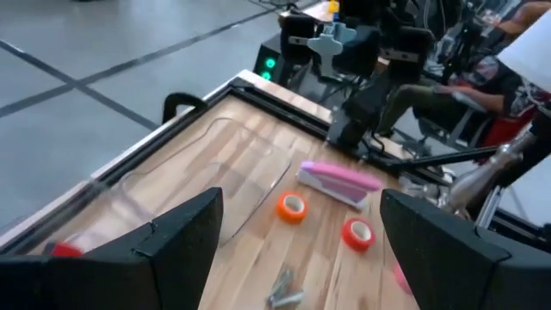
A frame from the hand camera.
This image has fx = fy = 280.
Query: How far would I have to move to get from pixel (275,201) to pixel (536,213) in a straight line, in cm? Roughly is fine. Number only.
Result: 299
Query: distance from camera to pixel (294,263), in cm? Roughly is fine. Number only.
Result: 48
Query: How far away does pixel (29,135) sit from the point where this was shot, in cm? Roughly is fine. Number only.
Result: 151
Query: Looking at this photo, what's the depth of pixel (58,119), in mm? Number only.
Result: 1656
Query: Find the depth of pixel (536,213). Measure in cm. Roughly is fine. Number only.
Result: 244
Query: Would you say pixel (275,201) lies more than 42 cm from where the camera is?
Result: yes
